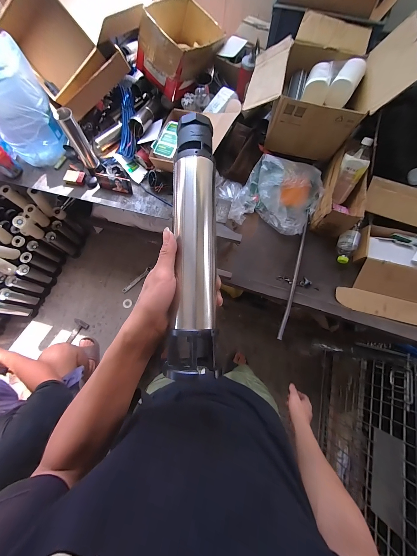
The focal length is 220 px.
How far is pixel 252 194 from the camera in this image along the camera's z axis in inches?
32.41

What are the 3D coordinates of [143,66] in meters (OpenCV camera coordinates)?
(-0.291, -0.950, 0.938)

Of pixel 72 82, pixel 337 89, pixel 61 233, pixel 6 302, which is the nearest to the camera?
pixel 337 89

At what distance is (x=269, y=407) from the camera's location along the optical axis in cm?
54.2

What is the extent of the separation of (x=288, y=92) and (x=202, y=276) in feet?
3.132

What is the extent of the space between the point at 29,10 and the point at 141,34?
48.7 cm

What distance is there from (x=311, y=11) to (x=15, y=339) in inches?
87.16

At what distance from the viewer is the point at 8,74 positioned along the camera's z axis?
751 millimetres

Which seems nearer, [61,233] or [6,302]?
[6,302]

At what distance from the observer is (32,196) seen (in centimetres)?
118.0

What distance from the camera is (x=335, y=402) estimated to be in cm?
120.2

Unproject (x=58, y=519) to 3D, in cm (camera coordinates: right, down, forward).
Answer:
(-13.2, 21.1, 20.3)

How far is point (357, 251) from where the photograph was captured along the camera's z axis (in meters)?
0.814

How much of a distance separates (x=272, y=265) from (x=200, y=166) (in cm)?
59.9

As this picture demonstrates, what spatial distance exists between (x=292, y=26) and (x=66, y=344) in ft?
5.270

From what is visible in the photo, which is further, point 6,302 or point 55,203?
point 55,203

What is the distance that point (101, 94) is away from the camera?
93.0 cm

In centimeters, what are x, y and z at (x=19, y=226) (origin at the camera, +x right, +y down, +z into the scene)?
(-102.3, -28.3, 114.7)

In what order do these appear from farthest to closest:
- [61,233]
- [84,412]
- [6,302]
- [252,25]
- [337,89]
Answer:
[61,233] > [6,302] > [252,25] > [337,89] > [84,412]

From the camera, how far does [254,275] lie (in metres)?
0.826

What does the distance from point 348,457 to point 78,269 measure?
1.870 metres

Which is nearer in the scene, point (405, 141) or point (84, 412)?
point (84, 412)

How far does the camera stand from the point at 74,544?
0.616 feet
